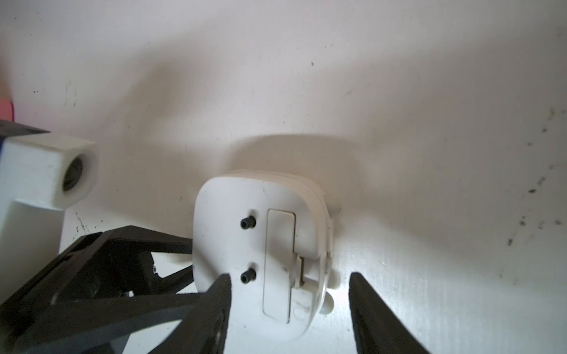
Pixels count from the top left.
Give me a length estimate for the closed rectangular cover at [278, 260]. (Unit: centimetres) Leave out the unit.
5.6
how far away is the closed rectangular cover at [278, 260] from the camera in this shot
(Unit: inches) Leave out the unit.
4.1
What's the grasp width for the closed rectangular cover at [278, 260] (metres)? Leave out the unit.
0.017
